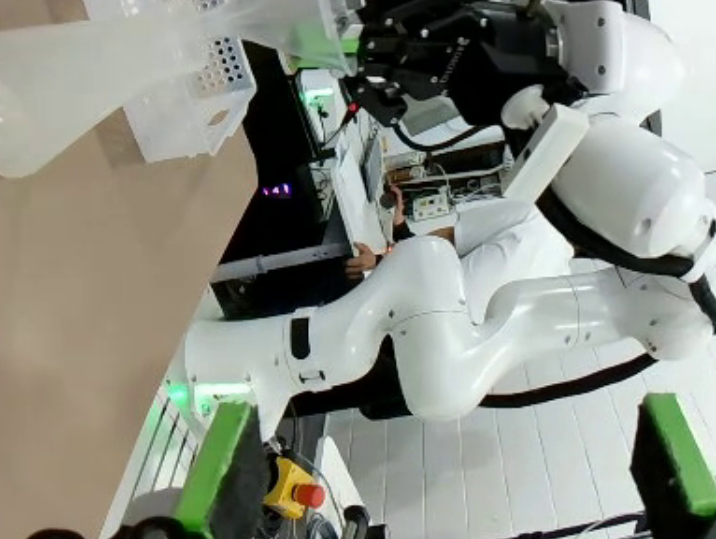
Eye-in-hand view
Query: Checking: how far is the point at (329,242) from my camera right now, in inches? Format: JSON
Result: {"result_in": 85.8}
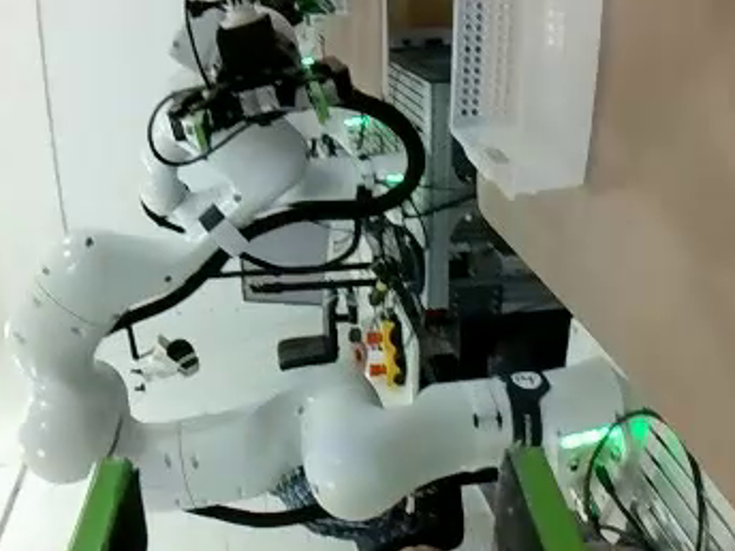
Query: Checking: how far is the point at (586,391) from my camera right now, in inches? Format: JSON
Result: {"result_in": 35.9}
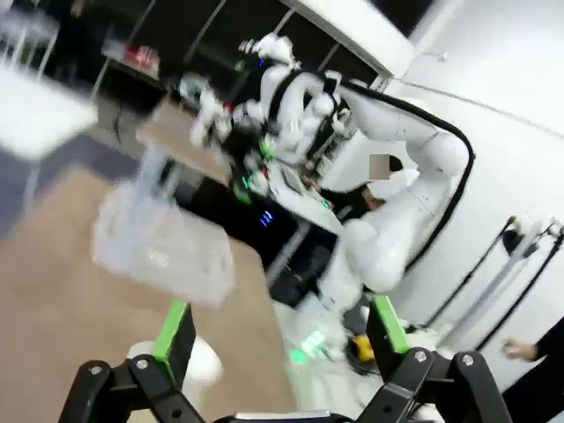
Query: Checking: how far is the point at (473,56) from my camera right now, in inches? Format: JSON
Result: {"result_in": 125.7}
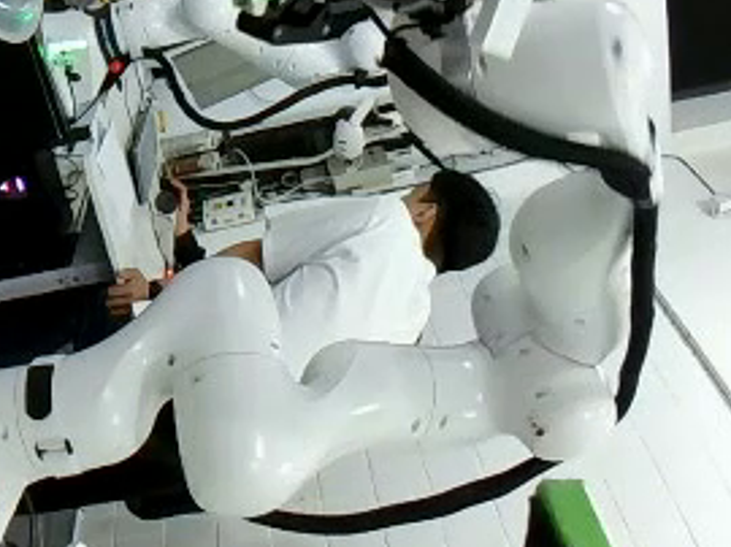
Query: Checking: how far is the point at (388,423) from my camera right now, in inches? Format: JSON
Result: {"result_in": 35.2}
